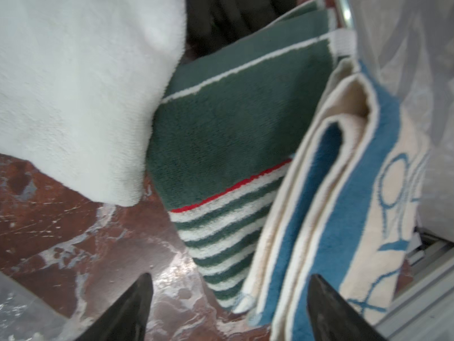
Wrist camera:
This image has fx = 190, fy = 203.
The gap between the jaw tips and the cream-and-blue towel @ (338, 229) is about 0.080 m.
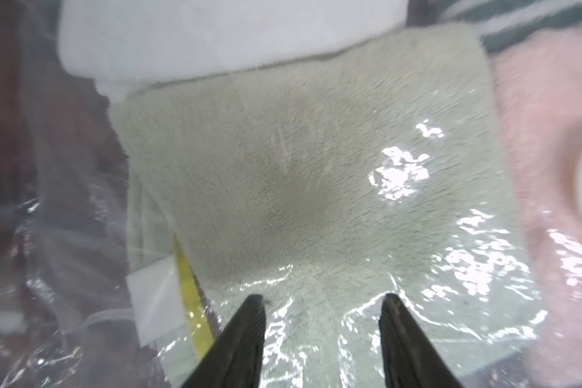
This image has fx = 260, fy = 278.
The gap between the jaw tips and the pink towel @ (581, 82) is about 0.158 m.
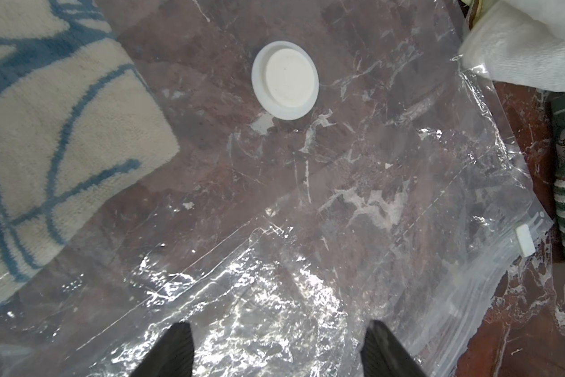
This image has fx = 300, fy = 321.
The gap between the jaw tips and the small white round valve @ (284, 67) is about 0.165 m.
